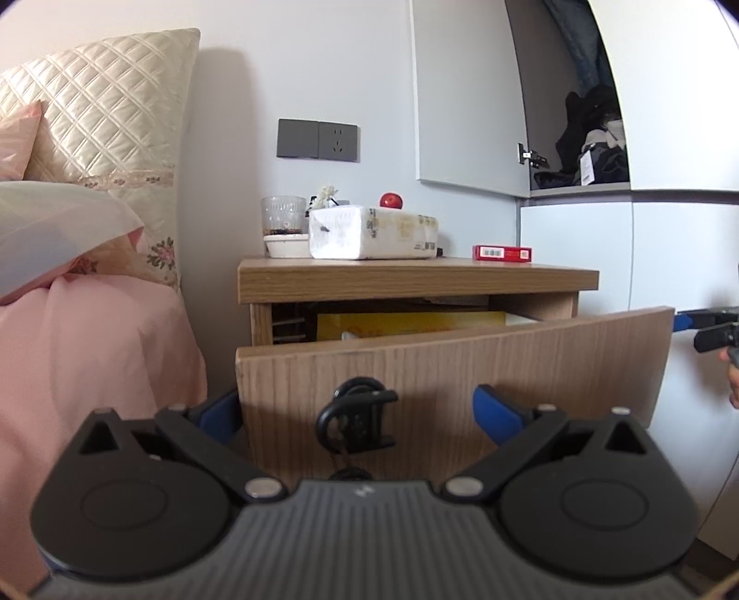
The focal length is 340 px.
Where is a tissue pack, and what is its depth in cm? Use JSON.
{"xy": [374, 233], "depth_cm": 34.9}
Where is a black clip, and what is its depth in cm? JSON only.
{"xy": [358, 423], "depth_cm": 11.7}
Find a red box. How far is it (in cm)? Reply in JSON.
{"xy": [501, 253], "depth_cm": 47.7}
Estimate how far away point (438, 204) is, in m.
0.785
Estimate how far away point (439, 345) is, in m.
0.135
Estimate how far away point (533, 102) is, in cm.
80.7
